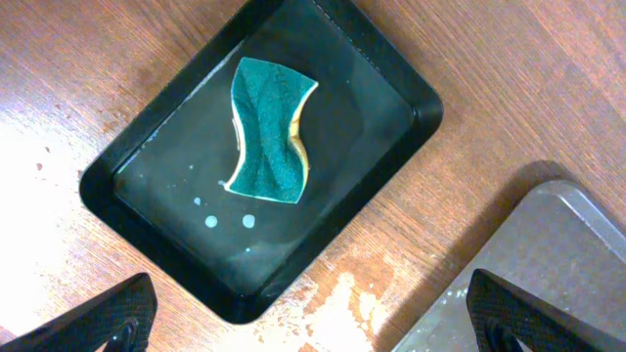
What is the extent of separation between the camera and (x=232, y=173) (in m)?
0.30

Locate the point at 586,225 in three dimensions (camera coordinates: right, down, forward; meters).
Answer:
(0.308, 0.054, 0.355)

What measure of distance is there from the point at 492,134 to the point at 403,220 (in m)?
0.13

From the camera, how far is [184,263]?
0.967ft

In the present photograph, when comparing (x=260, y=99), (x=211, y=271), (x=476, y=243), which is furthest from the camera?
(x=476, y=243)

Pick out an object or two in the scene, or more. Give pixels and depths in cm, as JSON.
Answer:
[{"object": "small black tray", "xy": [128, 211], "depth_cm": 28.6}, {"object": "green sponge", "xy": [269, 132], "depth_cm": 26.9}]

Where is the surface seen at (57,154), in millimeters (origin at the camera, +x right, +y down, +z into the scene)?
(-228, -21, 279)

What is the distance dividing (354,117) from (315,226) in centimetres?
11.3

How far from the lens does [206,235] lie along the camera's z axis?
0.984ft

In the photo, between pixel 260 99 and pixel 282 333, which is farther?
pixel 282 333

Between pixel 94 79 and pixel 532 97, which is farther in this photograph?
pixel 532 97

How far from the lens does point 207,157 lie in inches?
11.54

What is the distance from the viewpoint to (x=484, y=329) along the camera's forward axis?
8.6cm

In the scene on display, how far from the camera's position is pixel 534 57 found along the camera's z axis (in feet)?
1.09

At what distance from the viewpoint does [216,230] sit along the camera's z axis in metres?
0.30

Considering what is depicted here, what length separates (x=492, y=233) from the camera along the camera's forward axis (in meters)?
0.34

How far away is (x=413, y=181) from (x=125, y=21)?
1.008 ft

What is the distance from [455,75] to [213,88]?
239 mm
